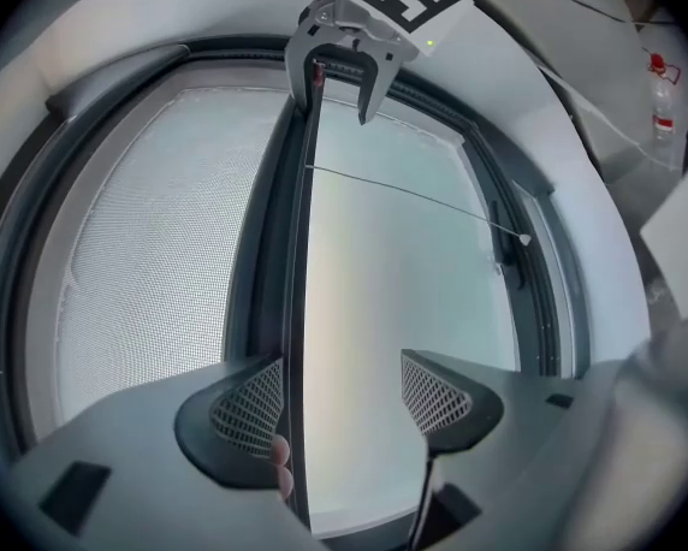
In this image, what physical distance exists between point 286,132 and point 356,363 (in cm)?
22.9

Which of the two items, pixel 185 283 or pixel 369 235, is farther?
pixel 369 235

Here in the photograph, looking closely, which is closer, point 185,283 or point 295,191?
point 295,191

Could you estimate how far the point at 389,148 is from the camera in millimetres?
310

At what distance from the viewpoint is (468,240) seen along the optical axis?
29.7 cm

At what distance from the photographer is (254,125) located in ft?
0.769

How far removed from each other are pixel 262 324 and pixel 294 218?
0.068 m

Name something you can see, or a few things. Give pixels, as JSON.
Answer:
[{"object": "bar", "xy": [298, 324]}]

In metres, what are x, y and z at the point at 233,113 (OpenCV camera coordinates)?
(-0.202, -0.296, 0.231)

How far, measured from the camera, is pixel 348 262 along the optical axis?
0.210 meters

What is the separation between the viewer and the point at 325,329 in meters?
0.181

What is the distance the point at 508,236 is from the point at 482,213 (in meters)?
0.086

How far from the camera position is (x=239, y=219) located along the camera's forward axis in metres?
0.187

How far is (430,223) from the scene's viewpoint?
0.901 ft

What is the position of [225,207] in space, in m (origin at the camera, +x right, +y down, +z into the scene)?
(-0.141, -0.080, 0.185)

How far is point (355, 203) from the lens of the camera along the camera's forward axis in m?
0.240

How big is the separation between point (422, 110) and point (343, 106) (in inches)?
7.85

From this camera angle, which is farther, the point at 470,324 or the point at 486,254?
the point at 486,254
